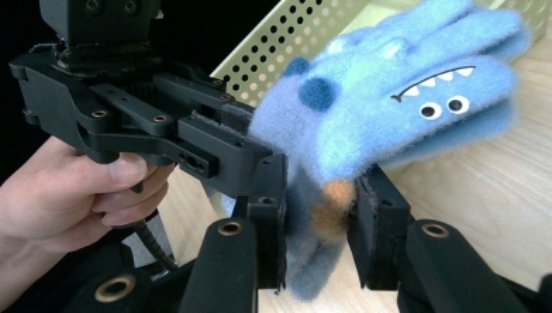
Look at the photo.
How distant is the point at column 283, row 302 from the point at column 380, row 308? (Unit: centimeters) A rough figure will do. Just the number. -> 8
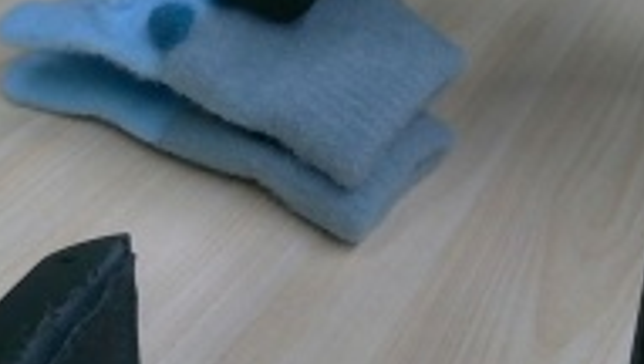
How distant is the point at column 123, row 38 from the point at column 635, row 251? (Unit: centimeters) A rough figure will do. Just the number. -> 16
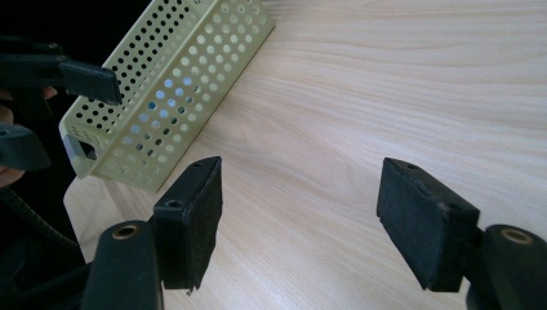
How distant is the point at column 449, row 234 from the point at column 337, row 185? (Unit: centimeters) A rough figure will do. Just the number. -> 15
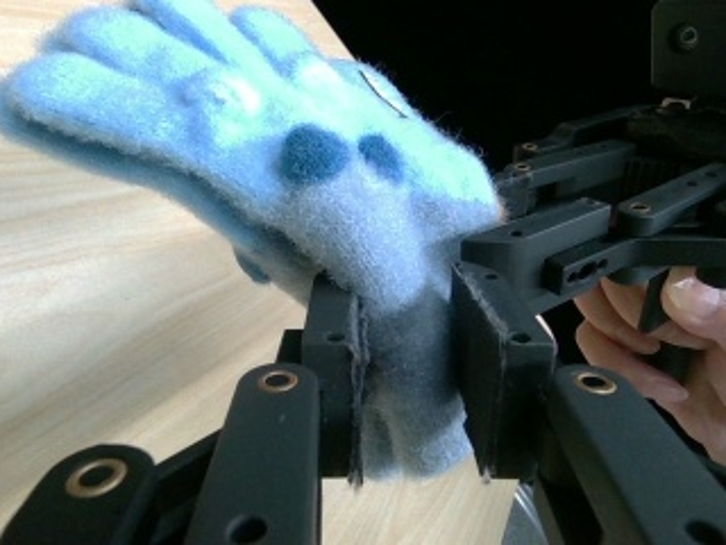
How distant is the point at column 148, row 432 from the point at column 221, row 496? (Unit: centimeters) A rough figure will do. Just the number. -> 17
